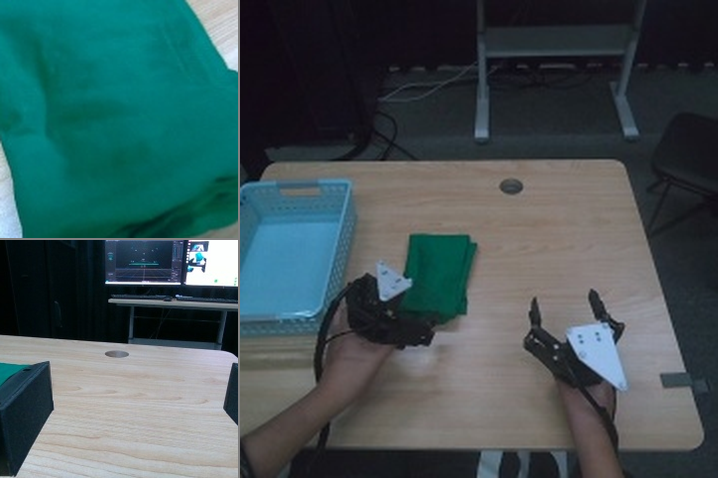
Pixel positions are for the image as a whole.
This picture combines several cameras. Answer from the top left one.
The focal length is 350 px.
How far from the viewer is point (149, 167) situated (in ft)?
0.383

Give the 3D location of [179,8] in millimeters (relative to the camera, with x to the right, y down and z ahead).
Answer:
(29, -53, 172)

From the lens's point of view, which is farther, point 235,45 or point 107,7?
point 235,45

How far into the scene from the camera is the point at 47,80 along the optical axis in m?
0.158

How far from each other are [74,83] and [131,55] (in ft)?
0.087

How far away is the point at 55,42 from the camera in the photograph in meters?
0.158

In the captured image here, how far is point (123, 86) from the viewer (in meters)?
0.135

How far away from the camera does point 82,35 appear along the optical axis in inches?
6.07

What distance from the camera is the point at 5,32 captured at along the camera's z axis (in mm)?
176

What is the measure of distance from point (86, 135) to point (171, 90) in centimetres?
3.6

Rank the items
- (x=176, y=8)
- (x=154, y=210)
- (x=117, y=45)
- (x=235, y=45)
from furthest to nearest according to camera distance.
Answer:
(x=235, y=45), (x=176, y=8), (x=117, y=45), (x=154, y=210)

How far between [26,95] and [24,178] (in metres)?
0.043

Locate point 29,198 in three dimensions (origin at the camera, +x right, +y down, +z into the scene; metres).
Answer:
(-0.034, 0.030, 0.129)

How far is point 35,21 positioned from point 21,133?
0.056 metres

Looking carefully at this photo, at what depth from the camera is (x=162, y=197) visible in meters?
0.111

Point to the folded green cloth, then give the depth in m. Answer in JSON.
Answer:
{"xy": [119, 111], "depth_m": 0.130}

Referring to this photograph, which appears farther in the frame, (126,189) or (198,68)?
(198,68)

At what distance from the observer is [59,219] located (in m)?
0.119
